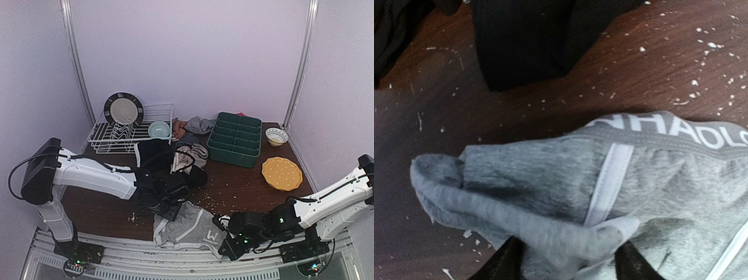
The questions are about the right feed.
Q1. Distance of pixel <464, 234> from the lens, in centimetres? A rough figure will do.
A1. 13

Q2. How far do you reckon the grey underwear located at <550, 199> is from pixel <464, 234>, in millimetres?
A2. 89

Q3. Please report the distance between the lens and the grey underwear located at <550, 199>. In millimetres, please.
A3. 92

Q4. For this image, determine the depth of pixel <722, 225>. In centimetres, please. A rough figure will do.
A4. 9

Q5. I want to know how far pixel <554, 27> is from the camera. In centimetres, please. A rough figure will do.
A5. 10

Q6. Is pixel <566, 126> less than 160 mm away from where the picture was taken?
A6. Yes

